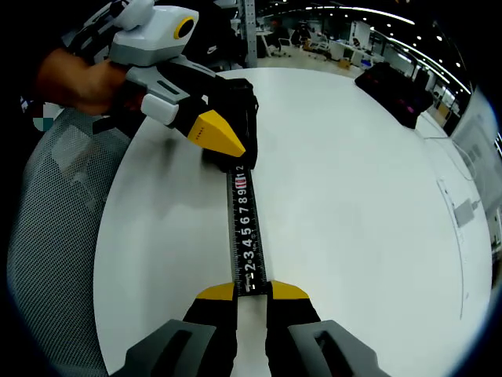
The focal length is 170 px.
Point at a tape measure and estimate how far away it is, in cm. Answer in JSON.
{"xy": [249, 275], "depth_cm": 10.8}
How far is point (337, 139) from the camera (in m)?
0.205
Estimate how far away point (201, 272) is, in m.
0.135
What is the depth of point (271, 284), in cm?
9.7
